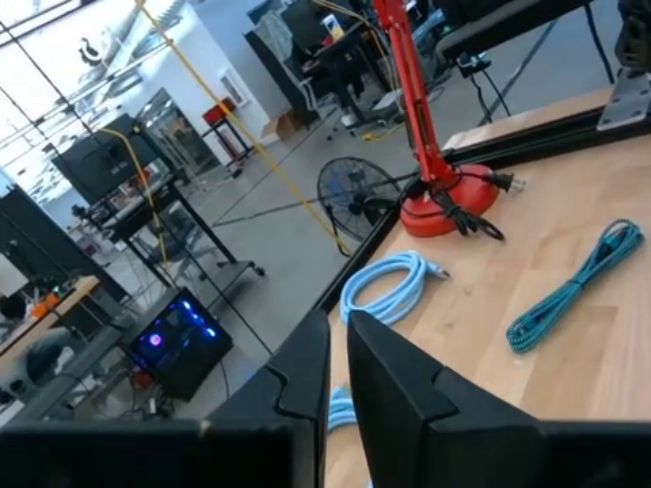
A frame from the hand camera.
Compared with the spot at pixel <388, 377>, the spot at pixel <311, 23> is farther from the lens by 5.107 m.
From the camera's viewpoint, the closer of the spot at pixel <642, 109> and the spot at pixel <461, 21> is the spot at pixel <642, 109>.
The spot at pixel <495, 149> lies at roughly 0.748 m from the camera.
